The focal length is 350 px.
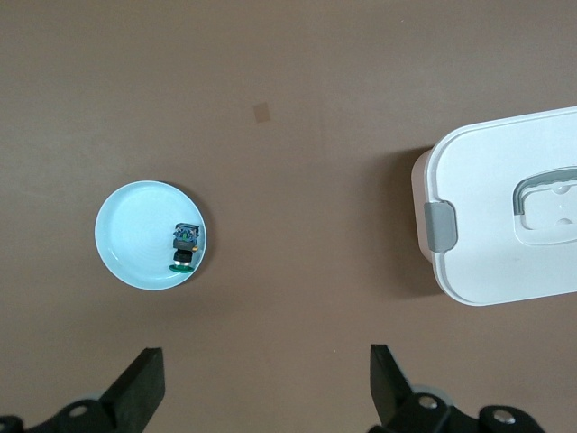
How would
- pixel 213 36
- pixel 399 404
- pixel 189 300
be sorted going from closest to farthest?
pixel 399 404 < pixel 213 36 < pixel 189 300

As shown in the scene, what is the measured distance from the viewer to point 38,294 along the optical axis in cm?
61.0

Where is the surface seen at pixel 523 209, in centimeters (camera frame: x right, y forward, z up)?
(29.9, 44.6, 1.4)

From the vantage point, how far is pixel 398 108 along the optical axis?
22.54 inches

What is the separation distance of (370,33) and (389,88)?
91mm

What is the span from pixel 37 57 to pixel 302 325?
622 mm

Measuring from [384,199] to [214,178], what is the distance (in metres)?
0.290

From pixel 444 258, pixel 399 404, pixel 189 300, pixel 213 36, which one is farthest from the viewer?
pixel 189 300

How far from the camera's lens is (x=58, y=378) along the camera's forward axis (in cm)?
63.2

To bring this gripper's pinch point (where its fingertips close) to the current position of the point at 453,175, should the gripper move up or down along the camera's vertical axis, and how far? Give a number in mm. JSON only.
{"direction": "up", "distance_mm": 119}

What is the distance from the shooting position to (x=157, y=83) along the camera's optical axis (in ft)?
1.846

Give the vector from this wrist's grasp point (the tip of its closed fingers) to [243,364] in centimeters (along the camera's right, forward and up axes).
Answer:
(-7.6, 46.8, -20.0)

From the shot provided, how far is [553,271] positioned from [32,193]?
0.799 meters

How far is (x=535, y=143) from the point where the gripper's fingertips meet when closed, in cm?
43.9

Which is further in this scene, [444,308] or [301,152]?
[444,308]

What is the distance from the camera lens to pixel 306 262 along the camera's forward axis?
60.7cm

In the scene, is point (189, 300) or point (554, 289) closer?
point (554, 289)

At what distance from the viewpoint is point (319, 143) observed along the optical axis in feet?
1.901

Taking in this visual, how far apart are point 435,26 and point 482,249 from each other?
1.194 ft

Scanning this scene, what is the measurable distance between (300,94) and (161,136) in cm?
23.9

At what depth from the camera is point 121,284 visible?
1.998 ft

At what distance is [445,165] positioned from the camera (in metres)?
0.434

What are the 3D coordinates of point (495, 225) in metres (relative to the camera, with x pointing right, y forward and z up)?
(0.262, 0.445, -0.006)

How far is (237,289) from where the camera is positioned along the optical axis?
0.612 metres

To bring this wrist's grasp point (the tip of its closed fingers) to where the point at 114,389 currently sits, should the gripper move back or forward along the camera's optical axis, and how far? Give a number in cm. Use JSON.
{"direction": "back", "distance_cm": 4.8}

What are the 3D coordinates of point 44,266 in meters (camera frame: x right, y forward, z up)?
(-0.430, 0.603, -0.080)

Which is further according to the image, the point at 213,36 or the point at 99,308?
the point at 99,308
